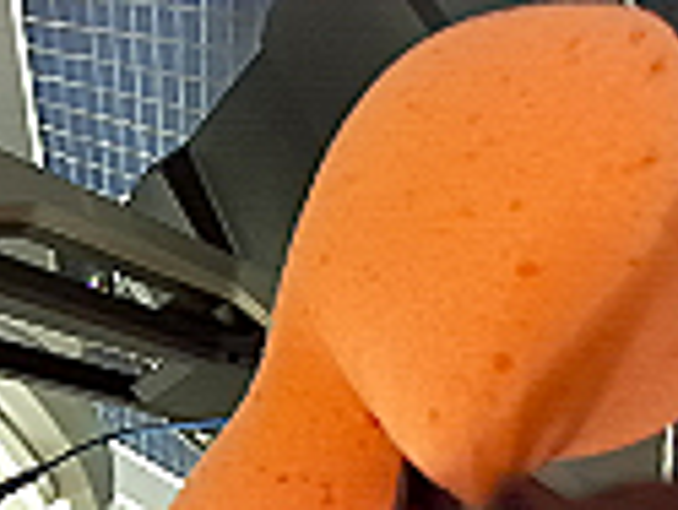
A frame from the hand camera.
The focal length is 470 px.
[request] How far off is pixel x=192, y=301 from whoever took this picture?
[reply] 32.8 centimetres
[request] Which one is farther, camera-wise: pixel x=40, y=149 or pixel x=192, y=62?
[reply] Pixel x=40, y=149
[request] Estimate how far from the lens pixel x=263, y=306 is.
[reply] 32.3 centimetres
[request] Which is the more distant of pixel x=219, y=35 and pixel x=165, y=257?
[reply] Pixel x=219, y=35
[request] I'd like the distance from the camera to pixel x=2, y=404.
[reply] 59.5 centimetres
